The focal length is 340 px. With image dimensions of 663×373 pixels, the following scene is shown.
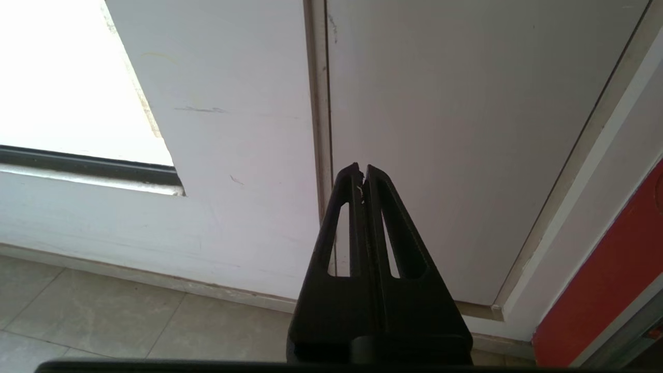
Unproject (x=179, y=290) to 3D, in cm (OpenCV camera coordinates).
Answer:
(-58.6, 39.4, 130.8)

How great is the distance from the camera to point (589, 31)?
53.8 cm

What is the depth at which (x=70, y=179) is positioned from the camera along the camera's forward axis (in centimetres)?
104.0

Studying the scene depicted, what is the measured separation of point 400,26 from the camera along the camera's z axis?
0.595 m

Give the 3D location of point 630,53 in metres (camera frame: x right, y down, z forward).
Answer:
(0.489, -0.221, 0.544)

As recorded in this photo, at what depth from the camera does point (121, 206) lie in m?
1.068

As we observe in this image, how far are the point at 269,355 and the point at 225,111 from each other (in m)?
0.794

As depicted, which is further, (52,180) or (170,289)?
(170,289)

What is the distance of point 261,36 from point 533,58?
0.488 m

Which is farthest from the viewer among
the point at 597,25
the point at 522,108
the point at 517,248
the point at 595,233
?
the point at 517,248

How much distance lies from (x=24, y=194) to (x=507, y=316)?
5.337ft

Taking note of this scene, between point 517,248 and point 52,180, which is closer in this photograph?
point 517,248

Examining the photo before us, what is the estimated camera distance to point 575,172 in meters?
0.688

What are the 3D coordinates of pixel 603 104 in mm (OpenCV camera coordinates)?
(490, -151, 599)

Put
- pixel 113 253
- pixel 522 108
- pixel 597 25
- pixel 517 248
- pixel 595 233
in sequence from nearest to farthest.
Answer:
pixel 597 25 < pixel 522 108 < pixel 595 233 < pixel 517 248 < pixel 113 253

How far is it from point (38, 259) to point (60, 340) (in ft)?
1.491

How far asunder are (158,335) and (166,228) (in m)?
0.410

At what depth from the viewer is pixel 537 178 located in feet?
2.366

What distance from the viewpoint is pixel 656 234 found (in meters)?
0.580

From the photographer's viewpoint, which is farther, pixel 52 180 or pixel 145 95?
pixel 52 180

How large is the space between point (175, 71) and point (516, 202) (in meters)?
0.808

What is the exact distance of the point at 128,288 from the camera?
1.332 m

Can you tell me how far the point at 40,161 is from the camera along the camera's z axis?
3.543ft
